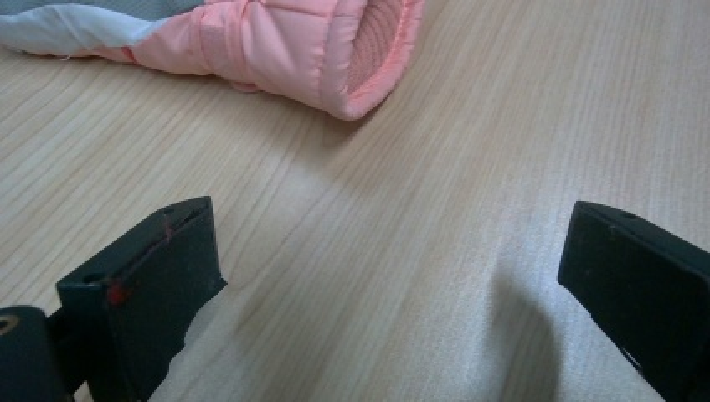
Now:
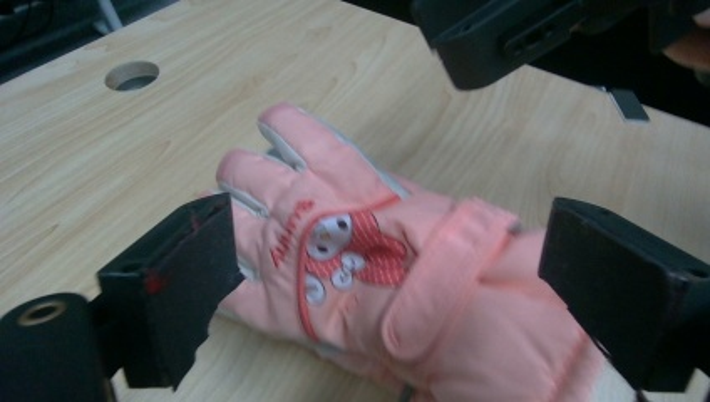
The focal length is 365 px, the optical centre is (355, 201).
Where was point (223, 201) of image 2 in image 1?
on the gripper
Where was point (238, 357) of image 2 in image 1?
[80, 75]
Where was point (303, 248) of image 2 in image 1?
out of view
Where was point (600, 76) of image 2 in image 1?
out of view
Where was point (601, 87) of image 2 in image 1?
out of view
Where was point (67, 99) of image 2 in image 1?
out of view
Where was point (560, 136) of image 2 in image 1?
out of view
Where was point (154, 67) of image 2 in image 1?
out of view
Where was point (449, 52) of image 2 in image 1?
moved
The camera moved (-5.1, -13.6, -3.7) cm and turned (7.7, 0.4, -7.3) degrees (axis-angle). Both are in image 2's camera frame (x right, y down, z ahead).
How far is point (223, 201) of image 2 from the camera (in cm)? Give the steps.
In image 1: it moves with the camera, so can't triangulate
Depth by eye ~ 9.2 cm
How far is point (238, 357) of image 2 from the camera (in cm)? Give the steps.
In image 1: (80, 75)
Lens distortion: small
Corrected for the turn = (80, 75) rotated by (-7.7, -0.4, 7.3) degrees = (102, 95)
Shift in y = 95 - 357 = -262 px
Pixels from centre = 95 - 201 = -106 px
Depth = (focal length * move down - pixels from centre * move ahead) / shift = (365 * (-13.6) - (-106) * (-3.7)) / (-262) = (-4964 - 392.2) / (-262) = -5356.2 / (-262) = 20.4 cm
